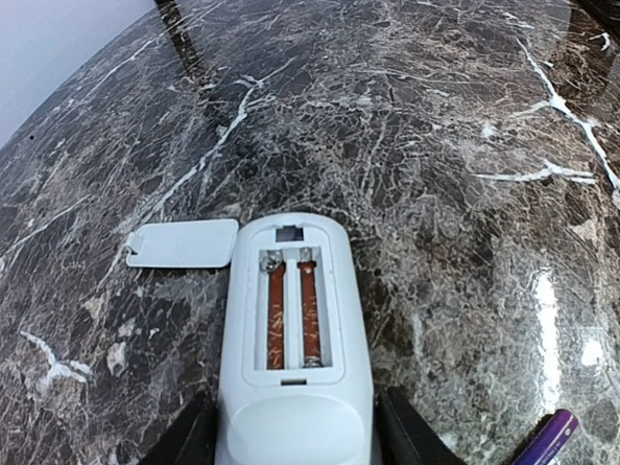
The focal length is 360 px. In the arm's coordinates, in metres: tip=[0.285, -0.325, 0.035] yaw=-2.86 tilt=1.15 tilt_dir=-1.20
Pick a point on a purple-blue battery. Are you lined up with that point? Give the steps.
Purple-blue battery: at (556, 432)
Where the gripper would land if lowered straight down: (298, 406)
Gap right in the image ≈ 0.081 m
Gap up in the image ≈ -0.022 m
Image right, in the arm's axes = (cos(yaw), sin(yaw)) = (cos(-2.86), sin(-2.86)) = (-0.961, -0.278)
Image up, in the arm's axes = (-sin(yaw), cos(yaw)) = (0.278, -0.961)
Move = gap right × image right + gap up × image up = 0.081 × (-0.961, -0.278) + (-0.022) × (0.278, -0.961) = (-0.084, -0.001) m
Target = tip + move = (0.285, -0.325) + (-0.084, -0.001) = (0.201, -0.326) m
Distance to move = √((-0.084)² + (-0.001)²) = 0.084 m
Lined up (within 0.02 m)? 0.084 ≥ 0.02, so no
